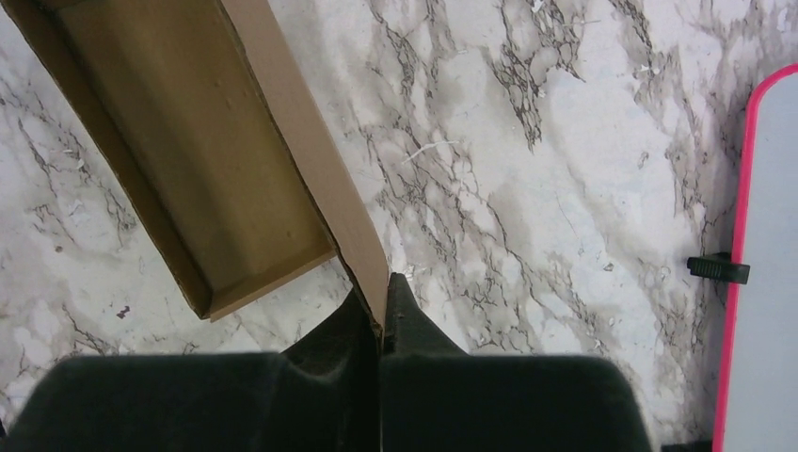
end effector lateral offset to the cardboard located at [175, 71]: 12.5cm to the left
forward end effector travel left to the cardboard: 13.8cm
